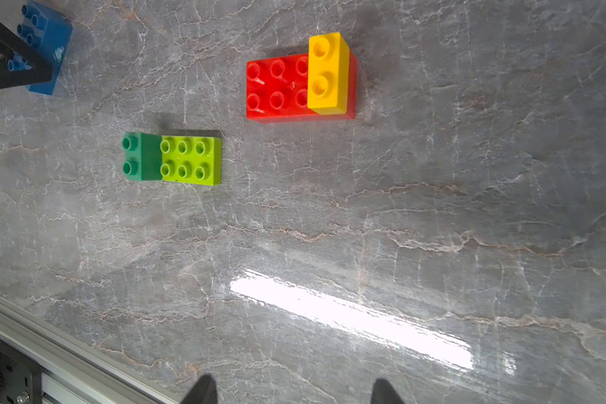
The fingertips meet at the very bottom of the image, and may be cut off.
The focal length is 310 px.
I'm trying to aim at the red brick at pixel (x=277, y=88) — tell me the sideways and up/down shift. -> Left 0.009 m and up 0.072 m
Estimate the gripper-frame move that brings the fingertips to the dark-green brick at pixel (x=139, y=157). -> Left 0.108 m, up 0.028 m and forward 0.149 m
Work out how much the end effector should move sideways and vertically to point at the yellow brick at pixel (x=327, y=72). -> Right 0.017 m and up 0.081 m
how do i move the hand so it points straight at the lime brick at pixel (x=192, y=161), left/right and up/down -> Left 0.072 m and up 0.025 m
Estimate depth: the red brick at pixel (x=277, y=88). -> Roughly 0.180 m
Compute the distance along the gripper's forward axis from the finger tips to the yellow brick at pixel (x=327, y=72). -> Roughly 0.100 m
